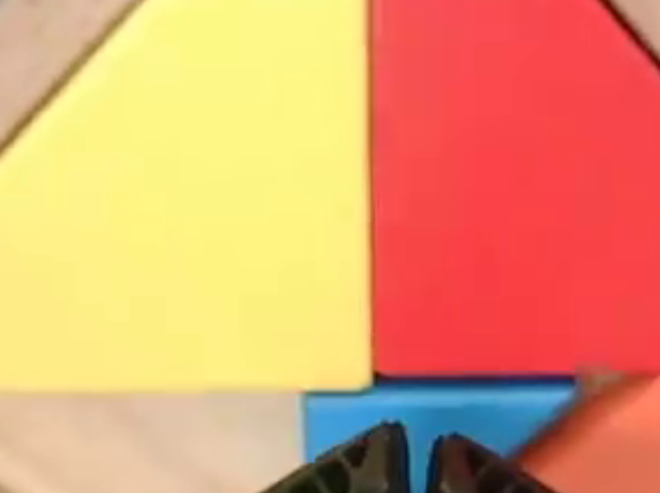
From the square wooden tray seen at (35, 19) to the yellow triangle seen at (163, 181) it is two centimetres.
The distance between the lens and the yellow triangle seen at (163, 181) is twelve centimetres.
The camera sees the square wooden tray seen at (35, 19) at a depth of twelve centimetres.
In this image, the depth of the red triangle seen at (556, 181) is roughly twelve centimetres.
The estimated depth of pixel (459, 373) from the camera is thirteen centimetres.
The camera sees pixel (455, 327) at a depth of thirteen centimetres.
